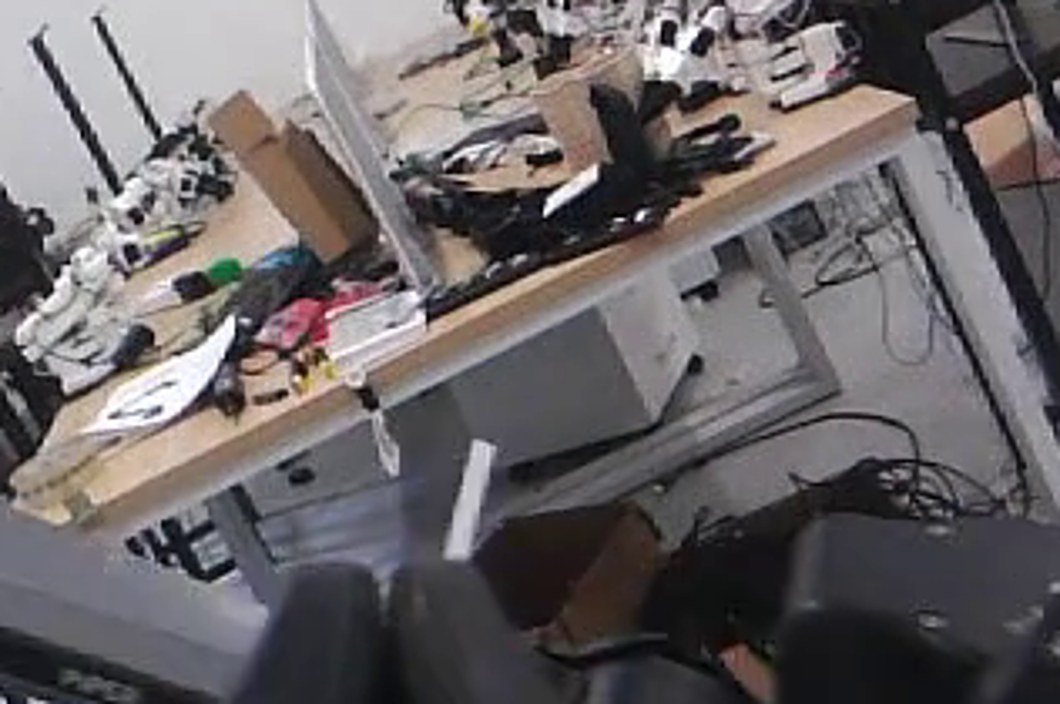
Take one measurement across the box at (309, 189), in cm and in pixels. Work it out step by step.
Real size ≈ 28.2 cm
Endpoints: (231, 99), (358, 246)
Size in pixels = √((358 - 231)² + (246 - 99)²) = 194 px
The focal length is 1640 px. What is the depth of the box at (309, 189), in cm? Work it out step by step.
Depth = focal length · real size / size in pixels = 1640 · 28.2 / 194 = 238.4 cm
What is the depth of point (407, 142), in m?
3.305
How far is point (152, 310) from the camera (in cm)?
287.5
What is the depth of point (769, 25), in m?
2.117
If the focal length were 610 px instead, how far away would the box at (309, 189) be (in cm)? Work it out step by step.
Depth = focal length · real size / size in pixels = 610 · 28.2 / 194 = 88.7 cm
